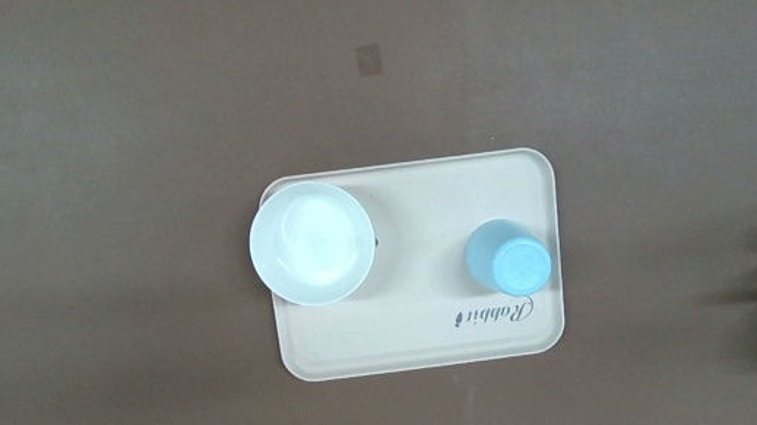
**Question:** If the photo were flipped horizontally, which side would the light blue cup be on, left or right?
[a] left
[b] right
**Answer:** [a] left

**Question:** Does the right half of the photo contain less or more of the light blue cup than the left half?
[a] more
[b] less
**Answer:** [a] more

